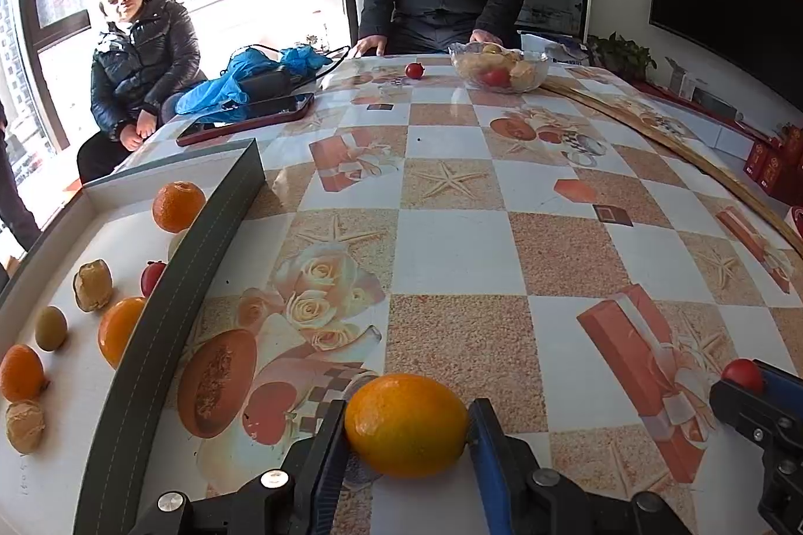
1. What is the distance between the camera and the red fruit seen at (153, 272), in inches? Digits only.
6.0
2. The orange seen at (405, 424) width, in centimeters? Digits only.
3.6
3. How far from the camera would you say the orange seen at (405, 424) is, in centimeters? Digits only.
9.6
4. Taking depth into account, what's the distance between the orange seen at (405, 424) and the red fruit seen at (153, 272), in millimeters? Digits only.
155
